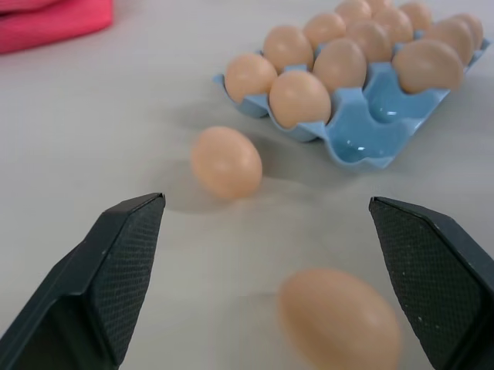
How wide is the tan egg seen at (x=299, y=98) where the fingers would close on it? Answer in a sentence.
Answer:
The estimated width of the tan egg seen at (x=299, y=98) is 1.5 inches.
how far away is the tan egg seen at (x=299, y=98) from the camera in this shot
Answer in a sentence.
Answer:
The tan egg seen at (x=299, y=98) is at a depth of 7.8 inches.
